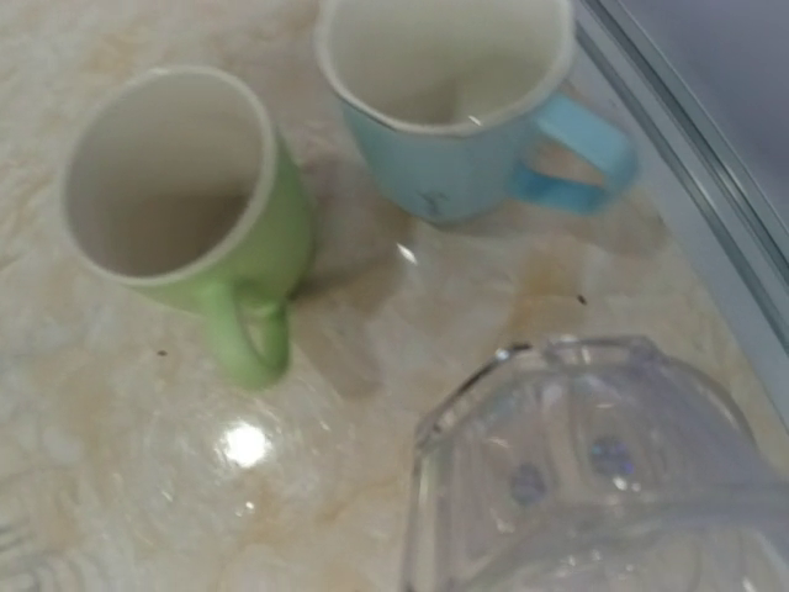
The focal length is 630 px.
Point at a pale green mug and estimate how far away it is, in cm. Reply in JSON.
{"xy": [188, 206], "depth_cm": 27.1}
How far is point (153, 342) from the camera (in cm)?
29.4
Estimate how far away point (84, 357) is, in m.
0.30
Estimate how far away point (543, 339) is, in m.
0.27
